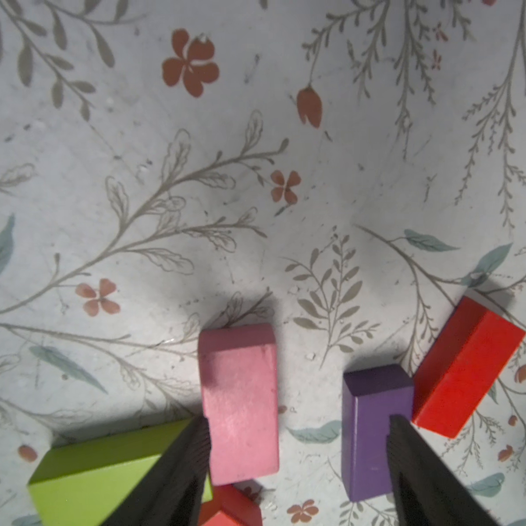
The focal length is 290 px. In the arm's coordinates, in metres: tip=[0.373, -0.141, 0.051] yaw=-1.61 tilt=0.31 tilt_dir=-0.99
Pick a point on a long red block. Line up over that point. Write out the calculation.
Long red block: at (467, 368)
Going straight down, the gripper lands at: (283, 388)
Error right in the image ≈ 0.084 m
Error up in the image ≈ -0.005 m, after correcting for the viewing angle (in raw pixels, the point is above the landing spot)
Image right, in the arm's axes = (cos(yaw), sin(yaw)) = (cos(-1.61), sin(-1.61)) = (-0.039, -0.999)
Image up, in the arm's axes = (-sin(yaw), cos(yaw)) = (0.999, -0.039)
Move = error right × image right + error up × image up = 0.084 × (-0.039, -0.999) + (-0.005) × (0.999, -0.039) = (-0.008, -0.084) m
Goal = tip + move = (0.373, -0.141) + (-0.008, -0.084) = (0.365, -0.225) m
Length of the move = √((-0.008)² + (-0.084)²) = 0.084 m
Lined up before moving (within 0.02 m)? 0.084 ≥ 0.02, so no
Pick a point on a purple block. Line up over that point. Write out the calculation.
Purple block: at (372, 428)
Going straight down, the gripper lands at: (283, 388)
Error right in the image ≈ 0.039 m
Error up in the image ≈ -0.026 m
Image right, in the arm's axes = (cos(yaw), sin(yaw)) = (cos(-1.61), sin(-1.61)) = (-0.039, -0.999)
Image up, in the arm's axes = (-sin(yaw), cos(yaw)) = (0.999, -0.039)
Move = error right × image right + error up × image up = 0.039 × (-0.039, -0.999) + (-0.026) × (0.999, -0.039) = (-0.027, -0.038) m
Goal = tip + move = (0.373, -0.141) + (-0.027, -0.038) = (0.346, -0.179) m
Length of the move = √((-0.027)² + (-0.038)²) = 0.047 m
Lined up before moving (within 0.02 m)? 0.047 ≥ 0.02, so no
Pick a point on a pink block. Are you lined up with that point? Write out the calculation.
Pink block: at (239, 406)
Going straight down, the gripper lands at: (283, 388)
Error right in the image ≈ -0.017 m
Error up in the image ≈ -0.004 m
Image right, in the arm's axes = (cos(yaw), sin(yaw)) = (cos(-1.61), sin(-1.61)) = (-0.039, -0.999)
Image up, in the arm's axes = (-sin(yaw), cos(yaw)) = (0.999, -0.039)
Move = error right × image right + error up × image up = -0.017 × (-0.039, -0.999) + (-0.004) × (0.999, -0.039) = (-0.003, 0.017) m
Goal = tip + move = (0.373, -0.141) + (-0.003, 0.017) = (0.370, -0.124) m
Length of the move = √((-0.003)² + 0.017²) = 0.017 m
Lined up (within 0.02 m)? 0.017 < 0.02, so yes
